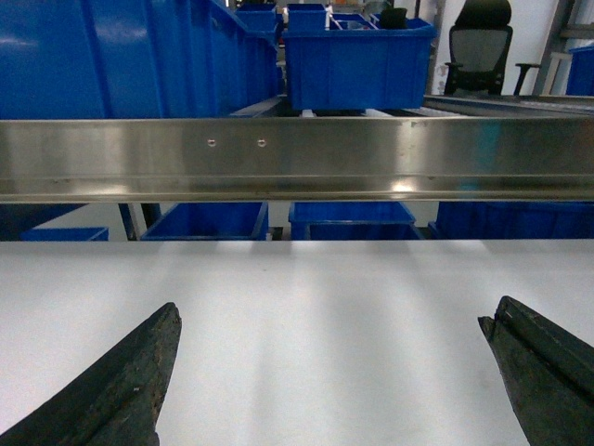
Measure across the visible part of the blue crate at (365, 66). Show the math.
Physical size ~ 32.7 cm
Opposite edges: (288, 71), (428, 62)
Size in pixels = sqrt((428 - 288)**2 + (71 - 62)**2) = 140 px
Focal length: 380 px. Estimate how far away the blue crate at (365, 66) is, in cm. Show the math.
Distance from the camera = focal length * physical size / size in pixels = 380 * 32.7 / 140 = 88.8 cm
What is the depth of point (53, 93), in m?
0.415
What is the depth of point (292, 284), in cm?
44.9
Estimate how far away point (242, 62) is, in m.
0.753
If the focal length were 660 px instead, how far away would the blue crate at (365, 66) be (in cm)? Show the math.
Distance from the camera = focal length * physical size / size in pixels = 660 * 32.7 / 140 = 154.2 cm
